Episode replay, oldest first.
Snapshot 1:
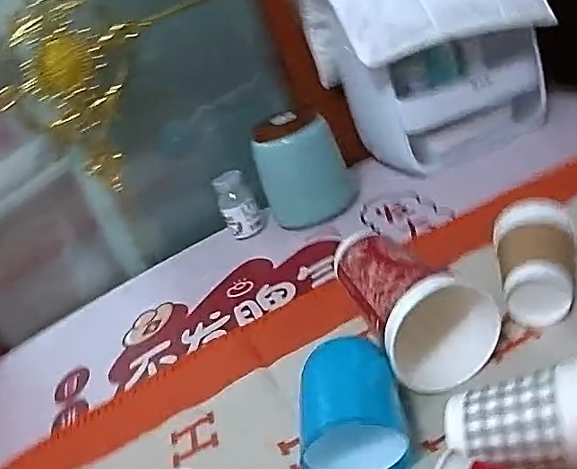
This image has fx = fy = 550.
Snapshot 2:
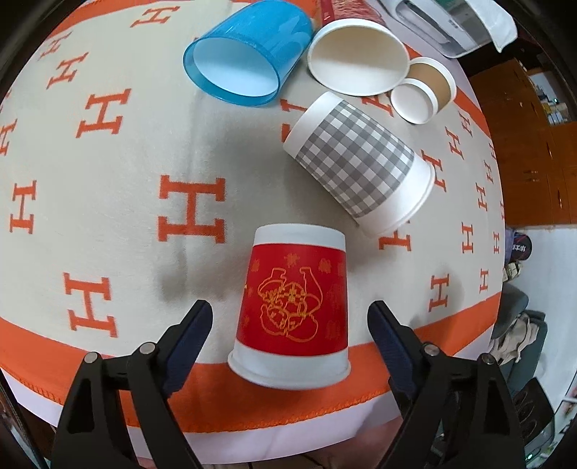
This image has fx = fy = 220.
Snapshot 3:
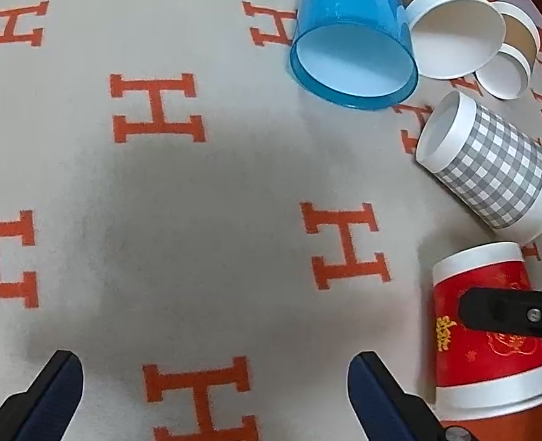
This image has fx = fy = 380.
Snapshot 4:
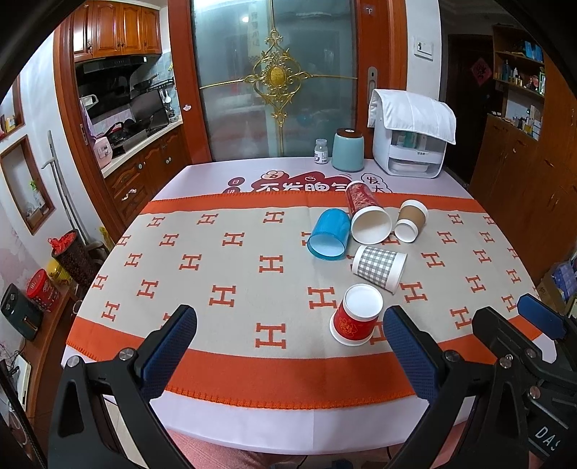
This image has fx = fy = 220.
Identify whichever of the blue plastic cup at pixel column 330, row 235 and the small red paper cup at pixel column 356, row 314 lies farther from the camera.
The blue plastic cup.
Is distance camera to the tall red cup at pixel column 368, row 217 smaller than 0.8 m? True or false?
True.
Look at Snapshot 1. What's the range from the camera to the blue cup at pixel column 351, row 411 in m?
0.340 m.
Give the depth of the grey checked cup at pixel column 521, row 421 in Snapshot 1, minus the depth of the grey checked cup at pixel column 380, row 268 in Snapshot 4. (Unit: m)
-0.076 m.
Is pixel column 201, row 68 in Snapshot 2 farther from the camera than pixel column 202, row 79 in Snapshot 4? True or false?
False.
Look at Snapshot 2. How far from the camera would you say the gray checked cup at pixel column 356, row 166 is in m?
0.120 m.
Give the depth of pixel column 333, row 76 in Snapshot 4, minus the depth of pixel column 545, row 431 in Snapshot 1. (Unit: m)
0.398 m.
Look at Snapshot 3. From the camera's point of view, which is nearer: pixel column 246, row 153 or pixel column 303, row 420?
Pixel column 303, row 420.
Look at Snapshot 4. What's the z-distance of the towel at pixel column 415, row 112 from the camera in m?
0.539 m.
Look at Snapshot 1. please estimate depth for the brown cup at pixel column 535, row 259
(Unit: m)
0.408 m.
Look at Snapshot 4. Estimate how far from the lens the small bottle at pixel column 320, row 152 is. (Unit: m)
0.771 m.
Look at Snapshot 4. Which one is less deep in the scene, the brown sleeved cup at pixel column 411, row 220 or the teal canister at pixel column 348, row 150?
The brown sleeved cup.
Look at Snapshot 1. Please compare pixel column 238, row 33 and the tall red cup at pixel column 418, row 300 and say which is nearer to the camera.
The tall red cup at pixel column 418, row 300.
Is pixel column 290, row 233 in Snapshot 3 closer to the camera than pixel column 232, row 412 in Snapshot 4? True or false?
True.
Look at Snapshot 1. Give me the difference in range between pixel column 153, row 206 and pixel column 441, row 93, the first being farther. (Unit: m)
0.187 m.
